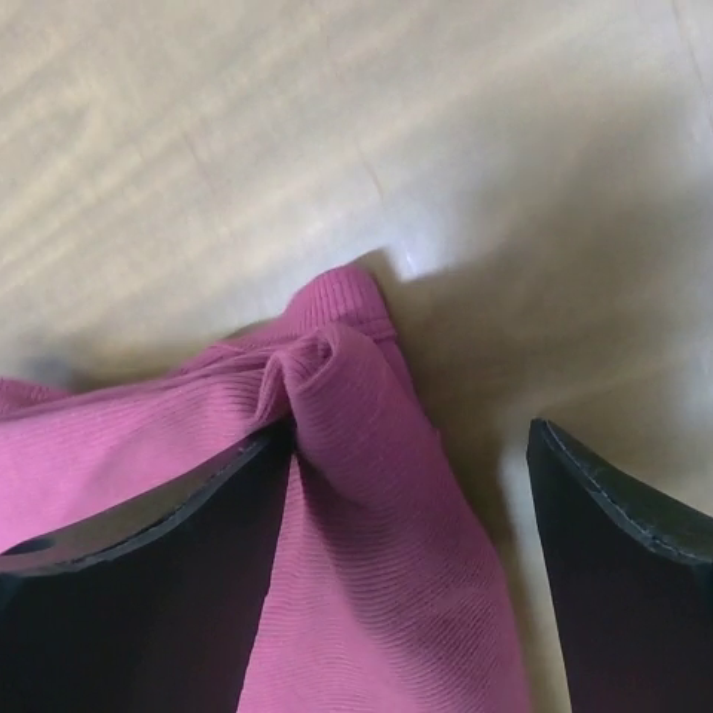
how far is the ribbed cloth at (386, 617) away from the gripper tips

44 millimeters.

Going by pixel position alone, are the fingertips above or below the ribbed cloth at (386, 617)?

Above.

